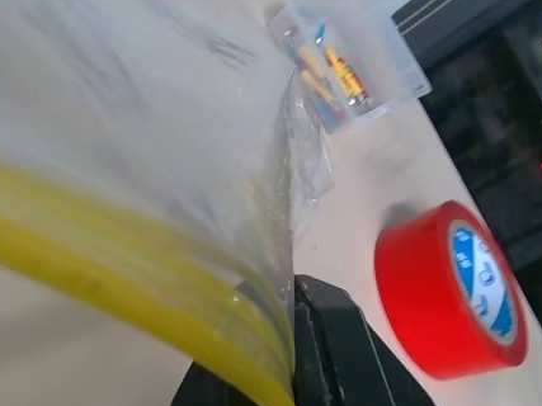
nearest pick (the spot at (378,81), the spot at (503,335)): The spot at (503,335)
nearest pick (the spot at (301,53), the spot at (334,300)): The spot at (334,300)
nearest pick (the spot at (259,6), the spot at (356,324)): The spot at (356,324)
